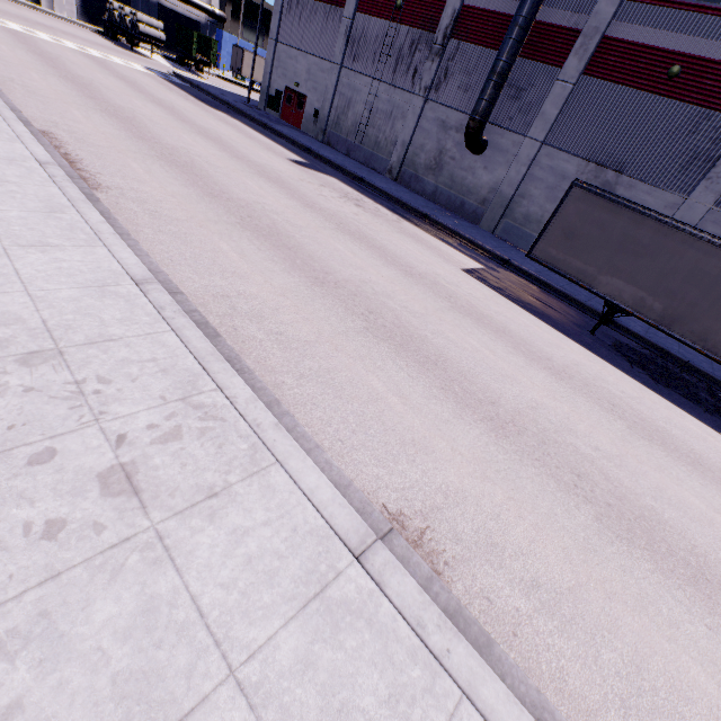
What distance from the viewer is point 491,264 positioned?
53.0 feet

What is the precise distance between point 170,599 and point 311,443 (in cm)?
213

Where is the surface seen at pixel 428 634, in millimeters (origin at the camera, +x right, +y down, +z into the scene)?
(572, 2302, 3025)

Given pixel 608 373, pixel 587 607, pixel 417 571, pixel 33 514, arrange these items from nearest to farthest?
pixel 33 514 < pixel 417 571 < pixel 587 607 < pixel 608 373

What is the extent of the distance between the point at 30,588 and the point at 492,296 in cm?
1250

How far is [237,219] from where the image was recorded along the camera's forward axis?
980 centimetres

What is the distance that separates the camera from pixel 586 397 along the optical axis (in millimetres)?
8516

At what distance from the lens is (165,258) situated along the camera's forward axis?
22.6ft

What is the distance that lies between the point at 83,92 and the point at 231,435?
19308 millimetres

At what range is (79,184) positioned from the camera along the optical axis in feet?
26.2

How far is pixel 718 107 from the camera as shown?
14.6m

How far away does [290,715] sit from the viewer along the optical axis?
2375 mm

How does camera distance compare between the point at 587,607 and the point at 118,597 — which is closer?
the point at 118,597

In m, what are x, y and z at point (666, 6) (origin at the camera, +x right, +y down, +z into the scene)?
(12.65, -14.66, 14.91)

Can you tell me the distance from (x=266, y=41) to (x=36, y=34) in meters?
50.1

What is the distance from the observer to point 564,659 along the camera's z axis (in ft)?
11.6

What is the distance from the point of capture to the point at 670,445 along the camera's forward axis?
8039mm

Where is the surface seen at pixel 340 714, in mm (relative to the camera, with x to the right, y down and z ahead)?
(-135, 2422, 2465)

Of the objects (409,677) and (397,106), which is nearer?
(409,677)

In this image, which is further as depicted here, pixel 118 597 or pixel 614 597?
pixel 614 597

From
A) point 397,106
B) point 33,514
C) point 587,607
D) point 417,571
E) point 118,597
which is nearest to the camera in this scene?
point 118,597

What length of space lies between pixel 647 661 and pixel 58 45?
121 feet

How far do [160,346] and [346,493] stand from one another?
118 inches
